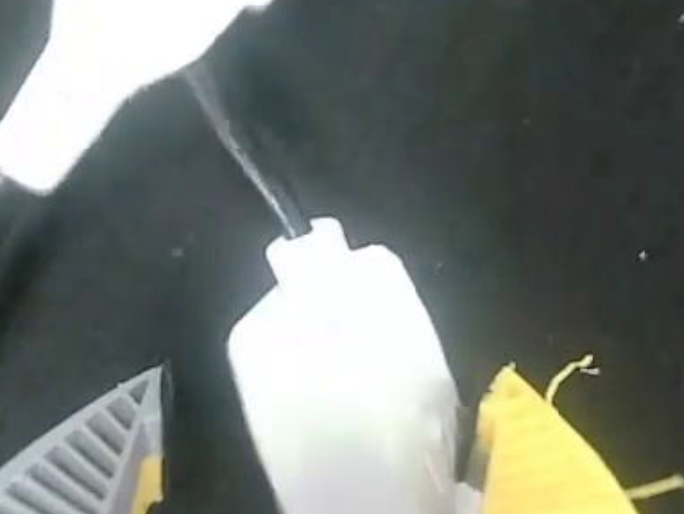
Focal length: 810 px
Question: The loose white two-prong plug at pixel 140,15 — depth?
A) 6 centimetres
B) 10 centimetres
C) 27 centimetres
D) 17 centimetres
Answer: B

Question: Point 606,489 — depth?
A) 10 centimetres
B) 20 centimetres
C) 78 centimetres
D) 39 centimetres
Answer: A

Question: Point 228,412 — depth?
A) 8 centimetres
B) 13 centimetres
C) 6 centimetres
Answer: B

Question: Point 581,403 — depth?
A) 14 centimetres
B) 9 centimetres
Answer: A

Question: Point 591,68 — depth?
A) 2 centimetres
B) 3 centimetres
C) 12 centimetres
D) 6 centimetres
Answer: C

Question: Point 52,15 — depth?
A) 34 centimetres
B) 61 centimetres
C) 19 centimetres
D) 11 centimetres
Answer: D

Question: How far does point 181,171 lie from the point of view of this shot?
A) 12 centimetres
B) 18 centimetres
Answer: A

